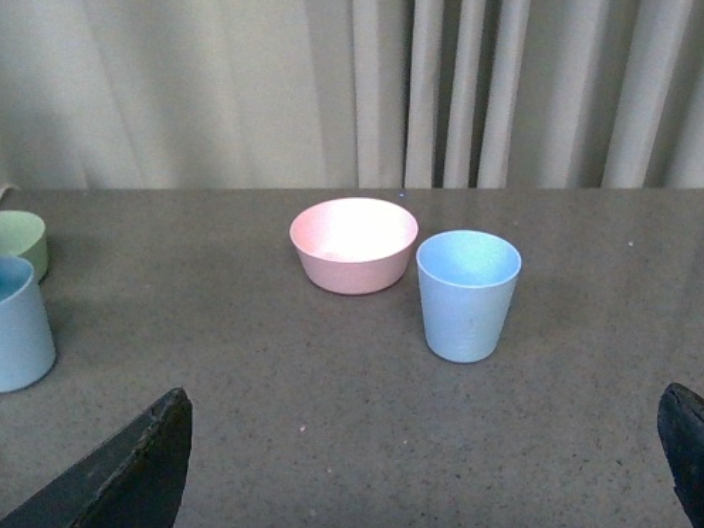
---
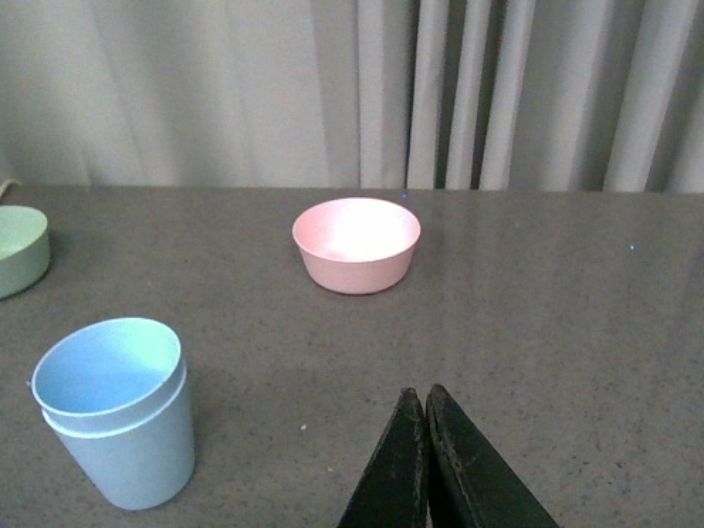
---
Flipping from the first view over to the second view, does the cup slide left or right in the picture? left
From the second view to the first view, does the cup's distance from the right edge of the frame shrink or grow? shrink
